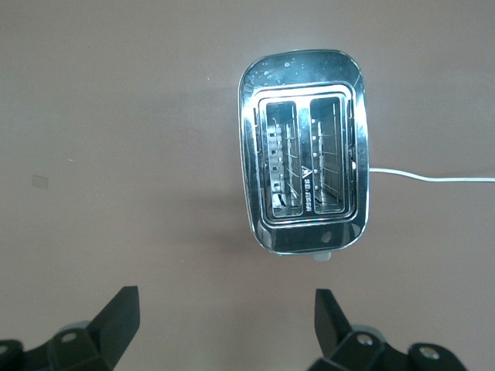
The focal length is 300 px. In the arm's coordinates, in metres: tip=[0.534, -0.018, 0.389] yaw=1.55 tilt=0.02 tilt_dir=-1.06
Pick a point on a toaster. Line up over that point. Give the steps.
Toaster: pixel (305, 151)
Going straight down, the gripper lands at: (245, 192)
Gap right in the image: about 0.077 m
Gap up in the image: about 0.077 m
Image right, in the arm's axes = (cos(yaw), sin(yaw)) = (cos(1.55), sin(1.55)) = (0.021, 1.000)
Image up, in the arm's axes = (-sin(yaw), cos(yaw)) = (-1.000, 0.021)
Move = gap right * image right + gap up * image up = 0.077 * (0.021, 1.000) + 0.077 * (-1.000, 0.021) = (-0.075, 0.079) m
Target = tip + move = (0.534, -0.018) + (-0.075, 0.079) = (0.459, 0.061) m
Length of the move = sqrt((-0.075)^2 + 0.079^2) = 0.109 m
Lined up before the move (within 0.02 m)? 0.109 >= 0.02, so no
